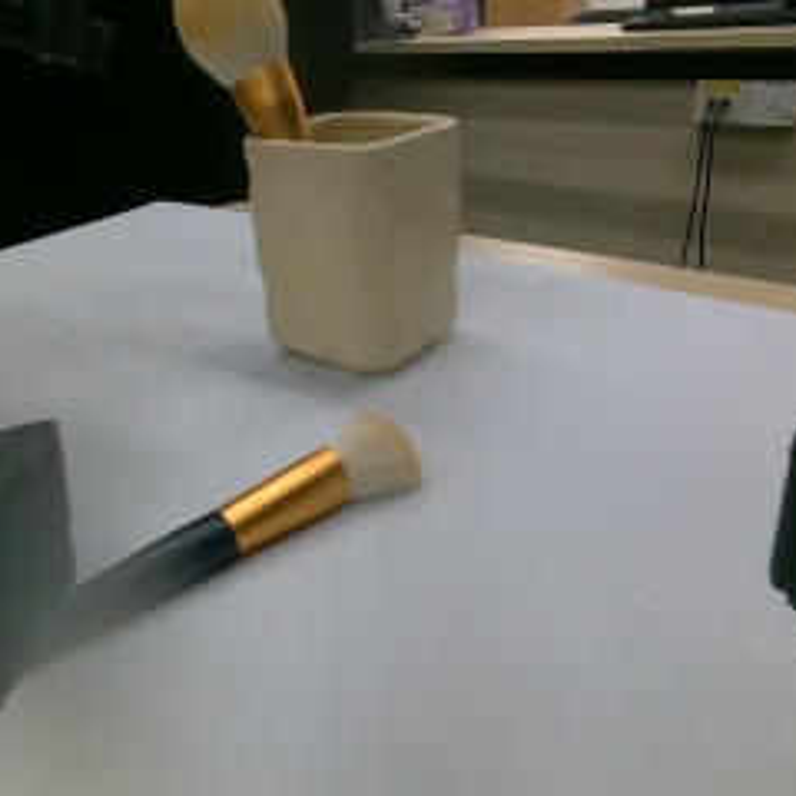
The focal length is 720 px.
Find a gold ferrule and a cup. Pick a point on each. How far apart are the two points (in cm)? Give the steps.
Gold ferrule: at (303, 492), depth ≈ 24.9 cm
Cup: at (356, 200), depth ≈ 30.1 cm
Offset across the image ≈ 11.7 cm
Depth offset = 30.1 - 24.9 = 5.2 cm
Distance = √(offset across the image² + depth offset²) = √(11.7² + 5.2²) = 12.8 cm
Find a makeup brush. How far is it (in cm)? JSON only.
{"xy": [250, 58], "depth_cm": 30.6}
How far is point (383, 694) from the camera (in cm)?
19.4
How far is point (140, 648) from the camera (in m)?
0.213
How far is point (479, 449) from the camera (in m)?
0.292
